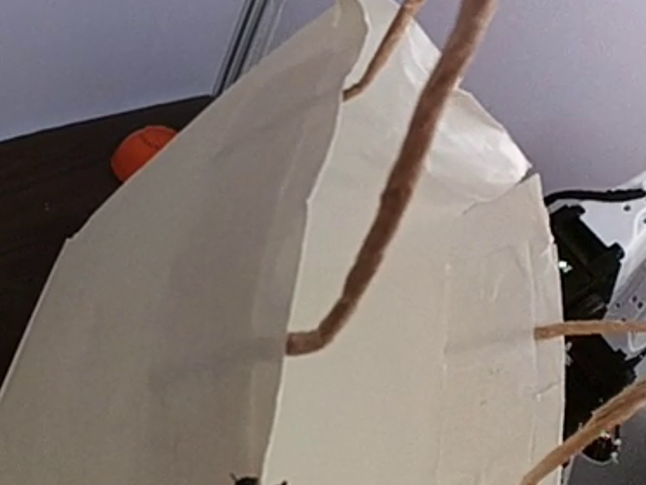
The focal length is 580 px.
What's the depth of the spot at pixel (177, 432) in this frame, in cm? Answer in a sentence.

The z-distance from the camera to the spot at pixel (177, 432) is 11.8 centimeters.

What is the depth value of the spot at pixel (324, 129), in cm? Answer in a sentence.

Relative to the camera, the spot at pixel (324, 129) sits at a depth of 13.8 centimeters.

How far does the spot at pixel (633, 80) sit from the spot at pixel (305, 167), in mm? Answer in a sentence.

Going straight from the spot at pixel (305, 167) to the spot at pixel (633, 80) covers 775 millimeters.

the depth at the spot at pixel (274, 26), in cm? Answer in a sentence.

The spot at pixel (274, 26) appears at a camera distance of 100.3 centimeters.

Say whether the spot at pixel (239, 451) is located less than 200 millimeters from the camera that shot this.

Yes

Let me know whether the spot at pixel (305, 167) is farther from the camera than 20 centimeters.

No

